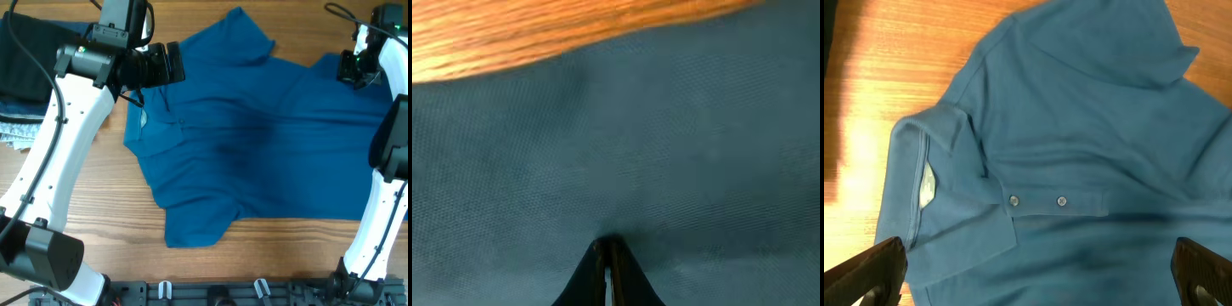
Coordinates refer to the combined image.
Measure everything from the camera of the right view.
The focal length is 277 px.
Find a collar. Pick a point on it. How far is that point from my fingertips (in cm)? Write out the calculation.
Where the fingertips would meet: at (1038, 251), depth ≈ 9.5 cm
Collar: at (899, 183), depth ≈ 29.3 cm
Ahead = object depth - fingertip depth = 29.3 - 9.5 = 19.8 cm
Right of the fingertips ≈ -15.1 cm
Down from the fingertips ≈ -0.2 cm
Distance = √(ahead² + right² + down²) = √(19.8² + (-15.1)² + (-0.2)²) = 24.9 cm
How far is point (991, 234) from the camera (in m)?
0.32
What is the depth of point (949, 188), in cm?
30.8
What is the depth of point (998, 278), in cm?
31.7
